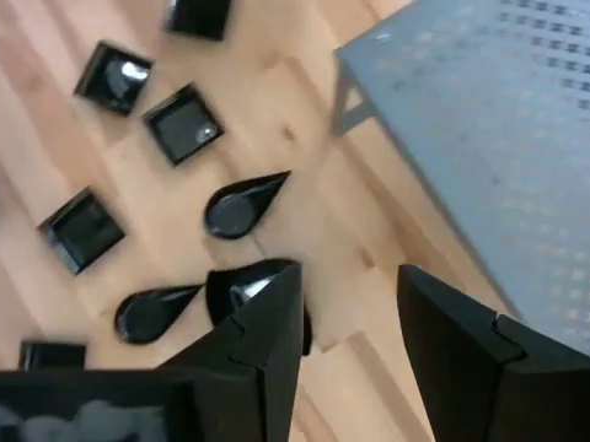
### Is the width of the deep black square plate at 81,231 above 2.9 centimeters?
Yes

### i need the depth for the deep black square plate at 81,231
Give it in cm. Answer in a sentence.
In this image, the depth of the deep black square plate at 81,231 is roughly 38.5 centimeters.

